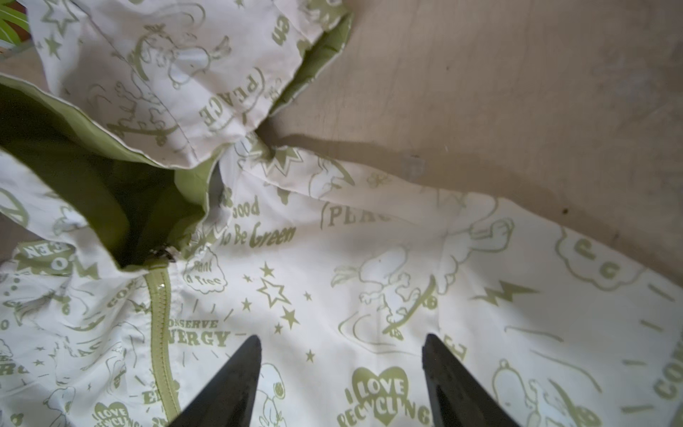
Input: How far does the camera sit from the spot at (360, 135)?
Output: It's about 16.2 centimetres away.
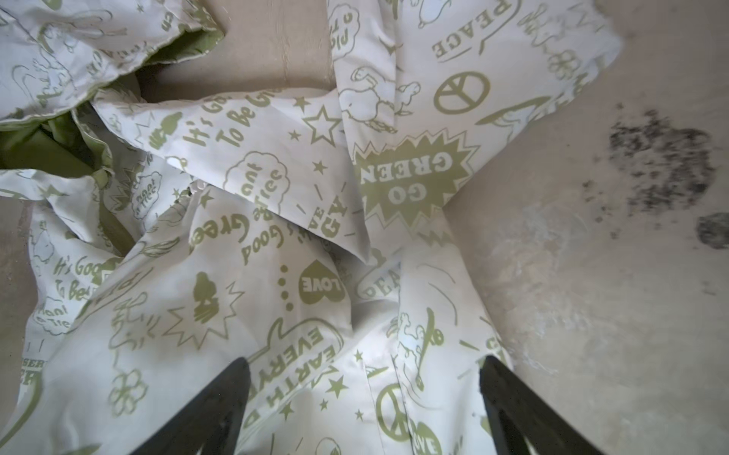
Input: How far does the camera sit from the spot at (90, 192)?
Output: It's about 20.1 centimetres away.
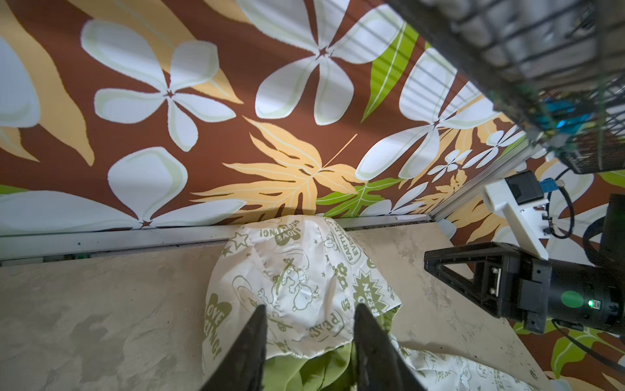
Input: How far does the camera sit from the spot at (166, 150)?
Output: It's about 20.4 centimetres away.
